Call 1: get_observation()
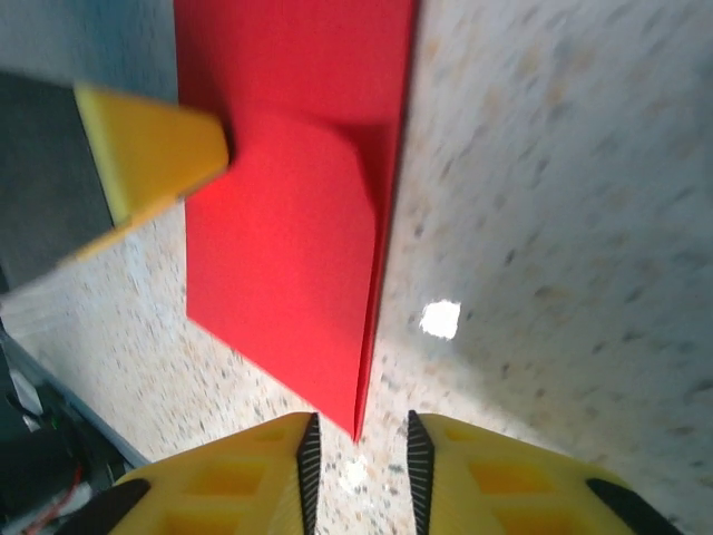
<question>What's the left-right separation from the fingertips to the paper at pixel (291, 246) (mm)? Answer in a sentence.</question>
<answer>Compared with the fingertips, the paper at pixel (291, 246) sits off to the side by 22 mm to the left.</answer>
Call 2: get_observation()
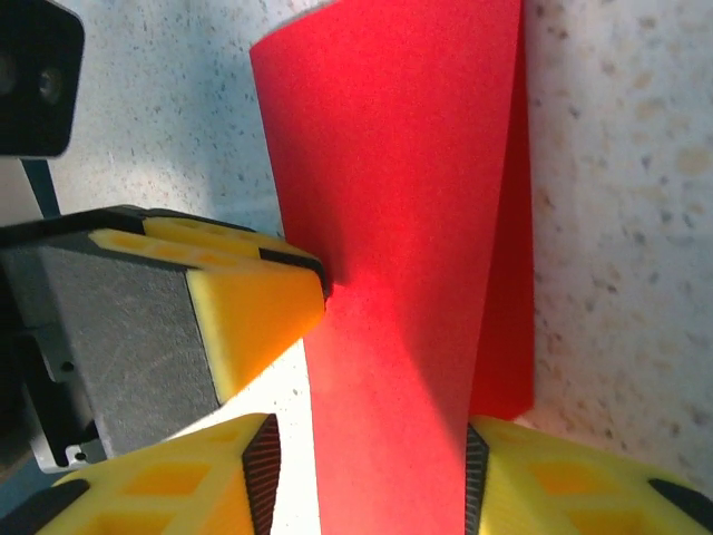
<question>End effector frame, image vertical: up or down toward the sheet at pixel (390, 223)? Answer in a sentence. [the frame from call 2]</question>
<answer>Aiming the end effector at the sheet at pixel (390, 223) requires, in the camera image, a move up.</answer>
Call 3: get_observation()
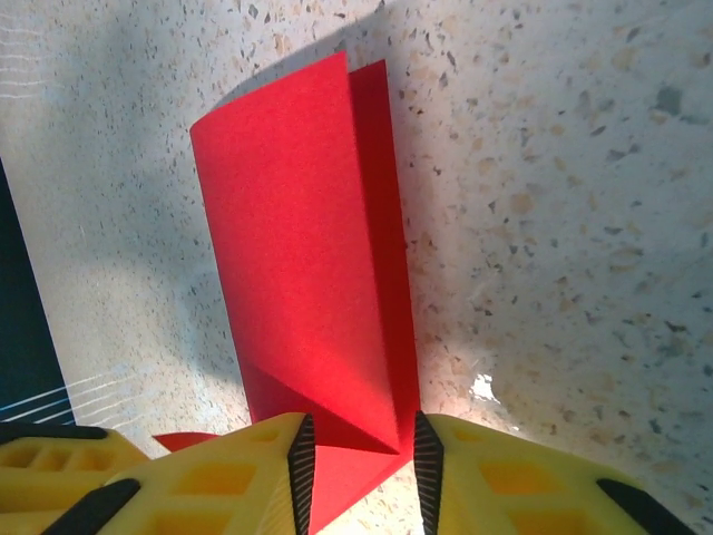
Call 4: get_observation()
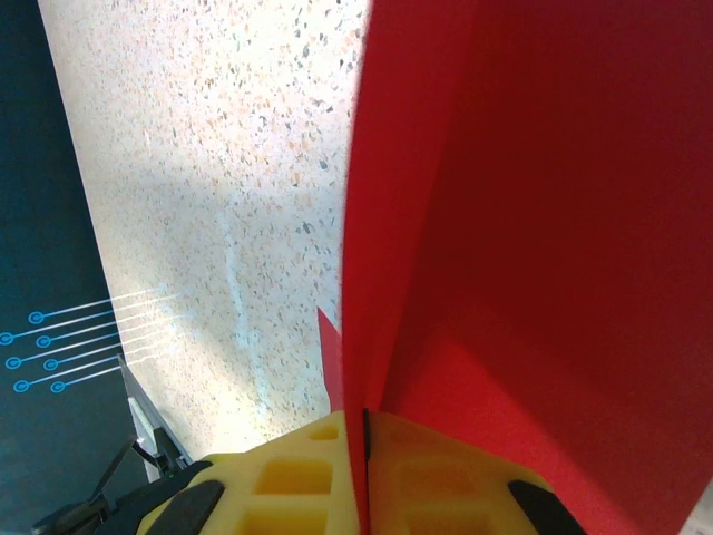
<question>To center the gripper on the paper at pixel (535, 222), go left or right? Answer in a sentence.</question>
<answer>Relative to the gripper, the paper at pixel (535, 222) is on the right.</answer>
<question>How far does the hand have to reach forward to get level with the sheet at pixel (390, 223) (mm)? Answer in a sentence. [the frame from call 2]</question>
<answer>Only counting the approach direction, the sheet at pixel (390, 223) is forward of the fingertip plane by 40 mm.</answer>
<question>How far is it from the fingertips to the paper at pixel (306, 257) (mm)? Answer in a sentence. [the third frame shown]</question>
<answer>The distance from the fingertips to the paper at pixel (306, 257) is 50 mm.</answer>
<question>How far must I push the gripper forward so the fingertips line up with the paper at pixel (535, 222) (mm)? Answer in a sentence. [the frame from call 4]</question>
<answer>Ignoring sideways offset, the paper at pixel (535, 222) is ahead of the fingertips along the gripper's axis by 16 mm.</answer>
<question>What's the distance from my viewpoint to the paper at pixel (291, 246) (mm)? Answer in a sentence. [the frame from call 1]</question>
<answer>In camera coordinates, the paper at pixel (291, 246) has a depth of 131 mm.</answer>
